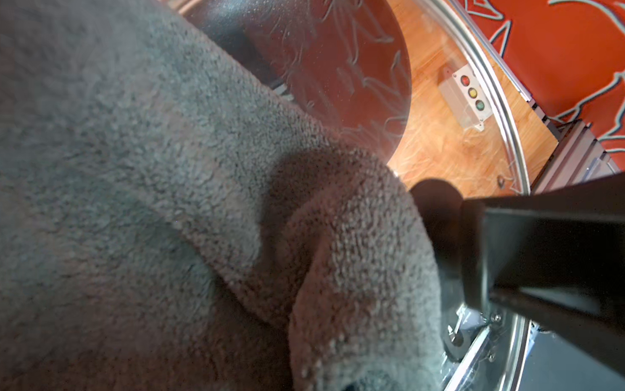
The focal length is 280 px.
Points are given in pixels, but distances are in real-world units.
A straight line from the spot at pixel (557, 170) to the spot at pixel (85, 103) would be 646mm long.
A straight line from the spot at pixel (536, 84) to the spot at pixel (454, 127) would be 267mm long.
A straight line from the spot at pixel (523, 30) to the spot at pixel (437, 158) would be 315mm long.
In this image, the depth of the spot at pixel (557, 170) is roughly 492mm.
